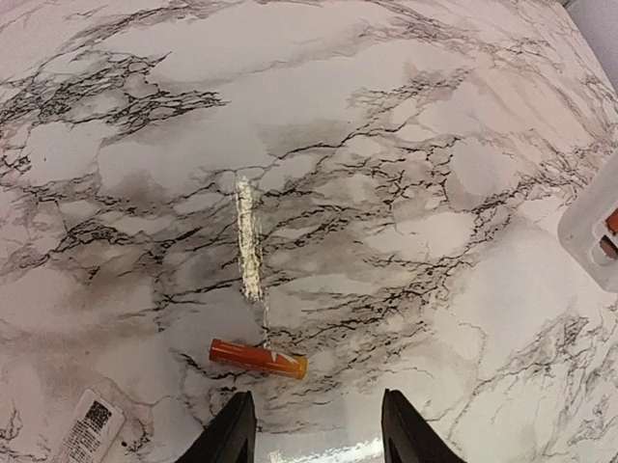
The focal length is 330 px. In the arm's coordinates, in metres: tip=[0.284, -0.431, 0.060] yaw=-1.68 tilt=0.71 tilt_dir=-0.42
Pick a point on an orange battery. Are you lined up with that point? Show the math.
Orange battery: pixel (258, 359)
Going straight down, the gripper lands at: (291, 380)
Offset right in the picture ≈ -0.015 m
Offset up in the picture ≈ 0.011 m
Picture right, in the arm's axes = (cos(yaw), sin(yaw)) = (cos(-1.68), sin(-1.68)) = (-0.109, -0.994)
Picture up, in the arm's axes = (-sin(yaw), cos(yaw)) = (0.994, -0.109)
Move = offset right * picture right + offset up * picture up = -0.015 * (-0.109, -0.994) + 0.011 * (0.994, -0.109) = (0.013, 0.014) m
Goal = tip + move = (0.284, -0.431) + (0.013, 0.014) = (0.297, -0.417) m
Distance to move = sqrt(0.013^2 + 0.014^2) = 0.019 m
Lined up (within 0.02 m)? 0.019 < 0.02, so yes
